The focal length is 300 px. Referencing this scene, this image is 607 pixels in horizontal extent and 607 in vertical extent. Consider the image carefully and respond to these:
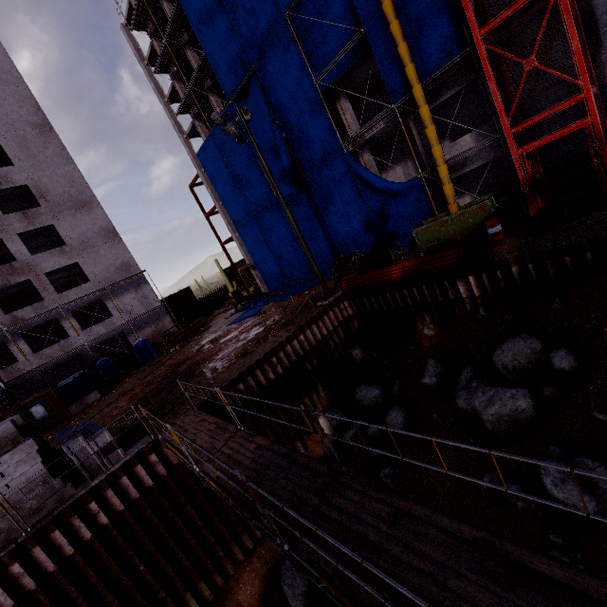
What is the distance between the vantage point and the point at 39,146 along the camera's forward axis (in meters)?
29.2

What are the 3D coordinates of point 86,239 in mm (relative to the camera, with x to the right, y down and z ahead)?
(-21801, -6440, 30531)

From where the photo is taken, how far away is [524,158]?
45.5 feet

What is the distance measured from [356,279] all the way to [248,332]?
27.4ft

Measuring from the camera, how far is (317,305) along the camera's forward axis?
18078 mm

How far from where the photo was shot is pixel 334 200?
2209cm

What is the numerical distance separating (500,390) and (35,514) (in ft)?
46.9

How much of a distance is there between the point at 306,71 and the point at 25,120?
93.9 feet

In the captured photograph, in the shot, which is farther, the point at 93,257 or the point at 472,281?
the point at 93,257

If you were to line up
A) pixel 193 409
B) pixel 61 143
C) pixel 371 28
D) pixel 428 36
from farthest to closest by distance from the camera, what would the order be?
pixel 61 143, pixel 371 28, pixel 428 36, pixel 193 409

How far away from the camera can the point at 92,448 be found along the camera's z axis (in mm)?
10211

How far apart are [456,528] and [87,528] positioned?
36.6ft

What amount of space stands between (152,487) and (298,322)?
9543 mm

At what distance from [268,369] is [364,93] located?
21751mm

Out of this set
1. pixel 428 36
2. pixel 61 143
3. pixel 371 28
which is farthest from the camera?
pixel 61 143

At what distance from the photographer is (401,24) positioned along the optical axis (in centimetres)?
1463

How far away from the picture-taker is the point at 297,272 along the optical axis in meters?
28.8

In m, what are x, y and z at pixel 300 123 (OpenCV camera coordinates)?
(-0.23, -12.41, 20.95)

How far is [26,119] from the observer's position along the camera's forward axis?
28.9 metres

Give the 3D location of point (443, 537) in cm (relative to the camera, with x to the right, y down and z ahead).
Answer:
(171, 285, 370)

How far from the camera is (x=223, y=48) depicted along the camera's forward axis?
73.1 feet

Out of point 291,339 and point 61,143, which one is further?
point 61,143

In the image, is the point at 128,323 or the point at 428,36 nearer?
the point at 428,36
